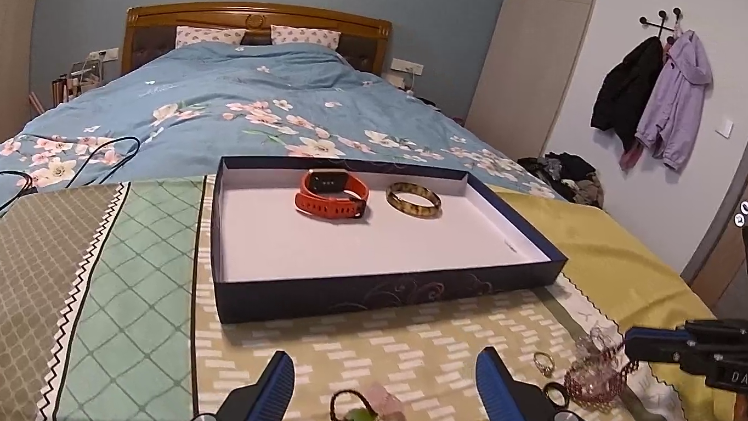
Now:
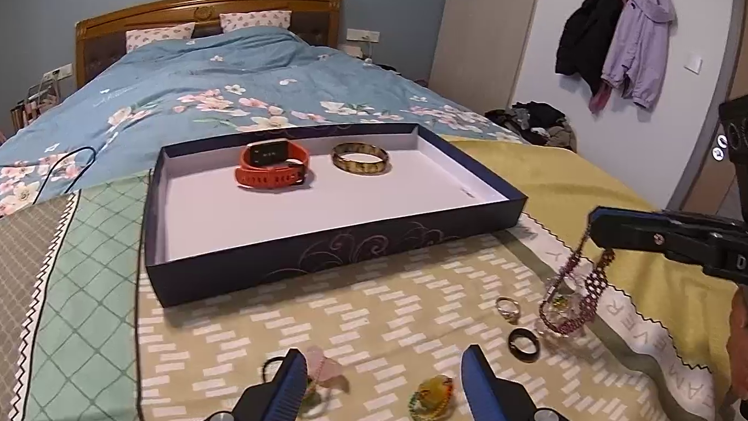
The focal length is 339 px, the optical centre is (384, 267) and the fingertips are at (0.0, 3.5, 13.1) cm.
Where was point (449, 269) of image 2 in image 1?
[494, 320]
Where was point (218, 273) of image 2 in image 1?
[285, 300]
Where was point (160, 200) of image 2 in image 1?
[219, 213]
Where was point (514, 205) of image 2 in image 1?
[555, 265]
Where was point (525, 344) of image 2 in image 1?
[557, 396]
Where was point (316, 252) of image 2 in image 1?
[381, 292]
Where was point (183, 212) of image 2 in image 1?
[242, 228]
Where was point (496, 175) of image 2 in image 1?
[540, 234]
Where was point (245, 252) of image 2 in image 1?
[312, 283]
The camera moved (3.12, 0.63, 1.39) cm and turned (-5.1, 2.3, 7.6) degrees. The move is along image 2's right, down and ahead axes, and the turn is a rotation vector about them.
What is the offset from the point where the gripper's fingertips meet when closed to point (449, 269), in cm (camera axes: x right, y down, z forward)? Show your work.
Match in image 1: (494, 320)
Lens distortion: too large to triangulate
Depth by eye: about 23.7 cm
Right of the camera = (x - centre x) * depth / focal length = (449 - 384) * 23.7 / 339 = 4.5 cm
Down from the camera = (y - centre y) * depth / focal length = (269 - 267) * 23.7 / 339 = 0.1 cm
Offset = (right, down, depth) - fingertips = (4.5, 0.1, 23.7) - (0.0, 3.5, 13.1) = (4.5, -3.4, 10.6) cm
Between the fingers? no
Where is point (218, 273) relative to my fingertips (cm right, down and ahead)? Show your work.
Match in image 1: (285, 300)
Lens distortion: too large to triangulate
Depth by eye: about 17.4 cm
Right of the camera: about -9.3 cm
Down from the camera: about 0.3 cm
Offset = (right, down, depth) - fingertips = (-9.3, 0.3, 17.4) - (0.0, 3.5, 13.1) = (-9.3, -3.2, 4.3) cm
Between the fingers? no
